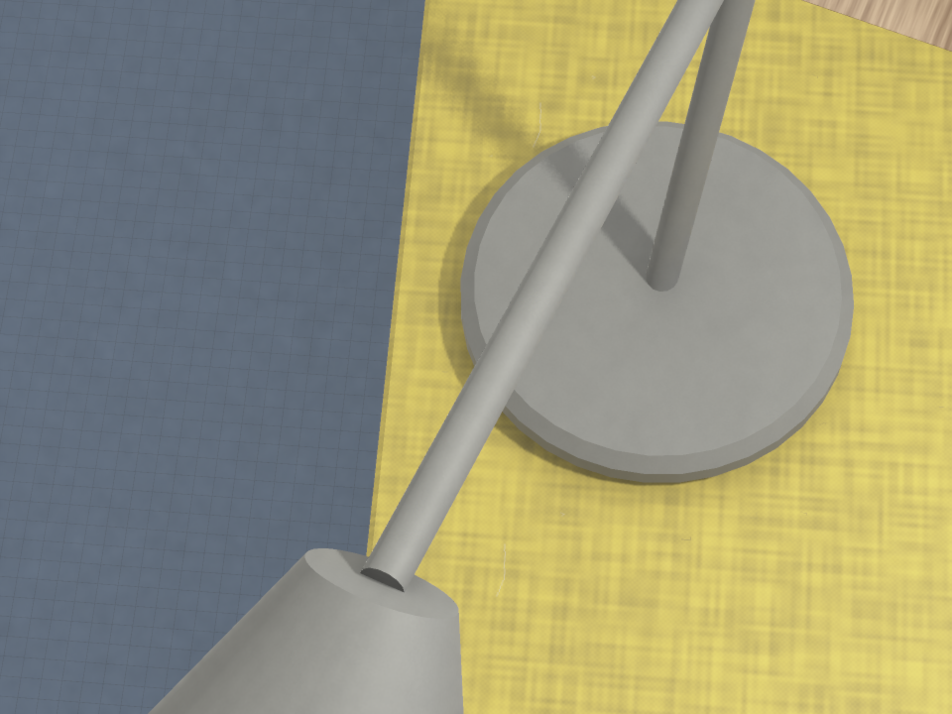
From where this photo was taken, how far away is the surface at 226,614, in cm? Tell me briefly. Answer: The depth is 154.2 centimeters.
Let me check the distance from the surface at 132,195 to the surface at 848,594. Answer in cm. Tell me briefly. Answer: Close to 94.1 centimeters.
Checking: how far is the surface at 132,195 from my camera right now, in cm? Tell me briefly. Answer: It's about 167.0 centimeters away.
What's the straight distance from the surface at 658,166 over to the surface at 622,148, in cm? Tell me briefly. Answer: My estimate is 22.6 centimeters.
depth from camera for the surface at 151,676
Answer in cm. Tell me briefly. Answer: About 152.5 centimeters.
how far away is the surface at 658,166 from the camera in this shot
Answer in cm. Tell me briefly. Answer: That's 87.8 centimeters.
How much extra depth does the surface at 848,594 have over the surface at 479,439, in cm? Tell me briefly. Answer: Around 22.6 centimeters deeper.
